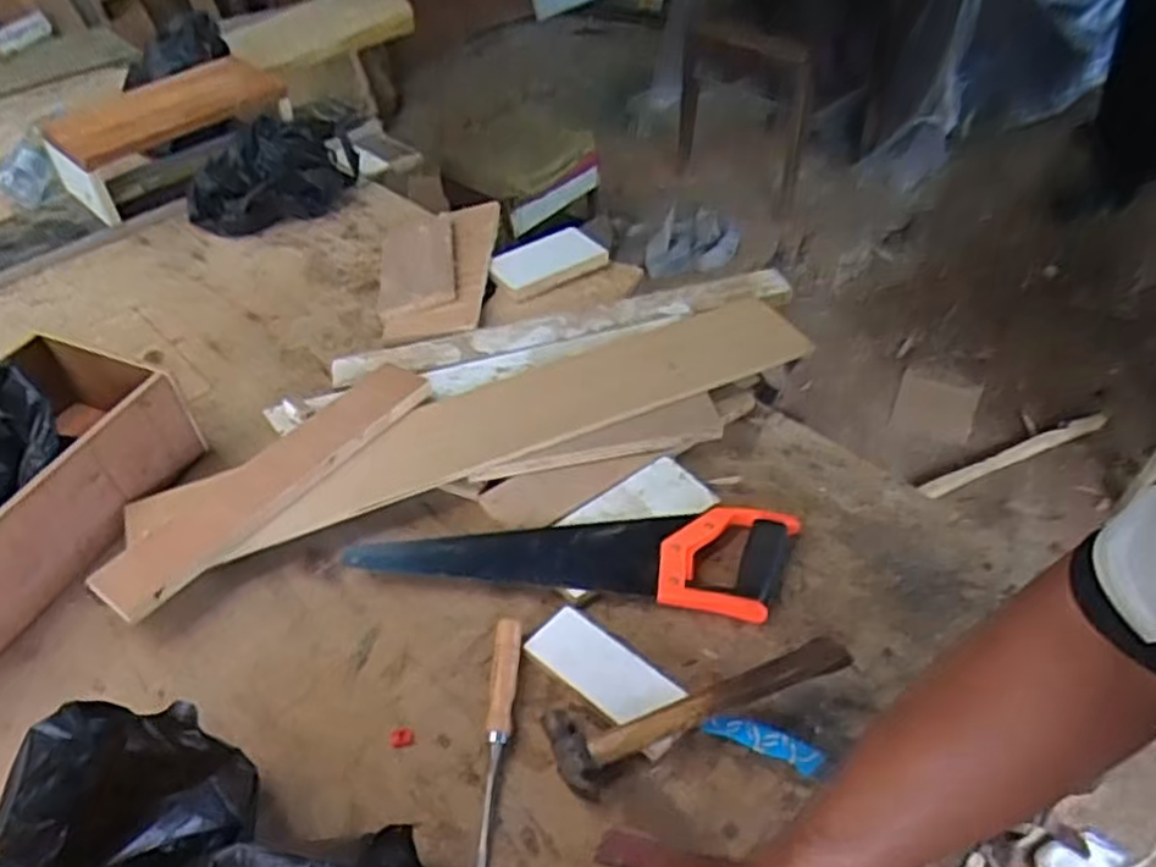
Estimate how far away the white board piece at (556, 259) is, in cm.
116.3
